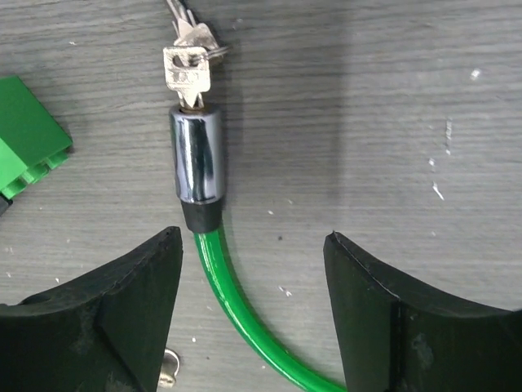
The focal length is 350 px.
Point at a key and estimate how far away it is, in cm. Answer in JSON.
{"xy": [187, 75], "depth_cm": 13.2}
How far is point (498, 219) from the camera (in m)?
0.159
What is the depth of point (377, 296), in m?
0.082
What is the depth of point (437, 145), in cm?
14.8
